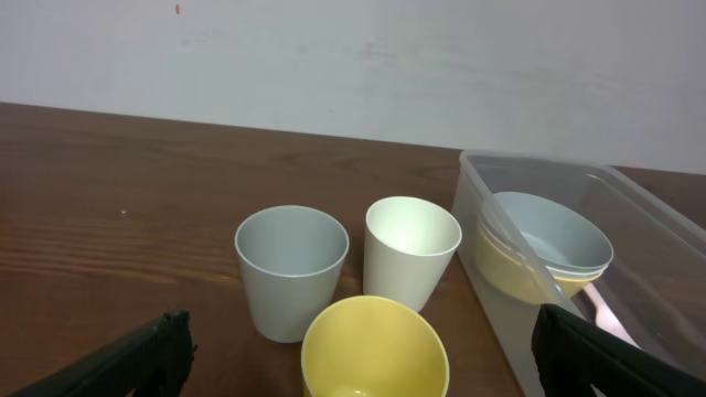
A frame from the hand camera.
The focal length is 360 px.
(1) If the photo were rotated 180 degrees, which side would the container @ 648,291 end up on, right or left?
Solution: left
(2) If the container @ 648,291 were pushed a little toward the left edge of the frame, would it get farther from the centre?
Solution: no
